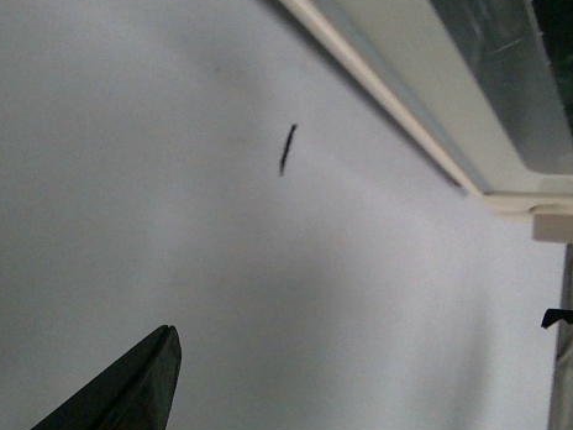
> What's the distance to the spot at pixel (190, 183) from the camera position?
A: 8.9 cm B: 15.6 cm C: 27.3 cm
B: 15.6 cm
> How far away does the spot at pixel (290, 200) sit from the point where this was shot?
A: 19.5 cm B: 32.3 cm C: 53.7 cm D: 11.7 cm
A: 19.5 cm
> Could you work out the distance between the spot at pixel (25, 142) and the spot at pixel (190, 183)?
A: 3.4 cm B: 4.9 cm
B: 4.9 cm
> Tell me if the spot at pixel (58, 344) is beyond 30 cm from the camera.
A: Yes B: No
B: No
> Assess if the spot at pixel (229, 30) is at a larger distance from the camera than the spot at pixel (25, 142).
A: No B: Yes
B: Yes
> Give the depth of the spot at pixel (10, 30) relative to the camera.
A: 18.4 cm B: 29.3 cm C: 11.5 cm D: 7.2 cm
C: 11.5 cm
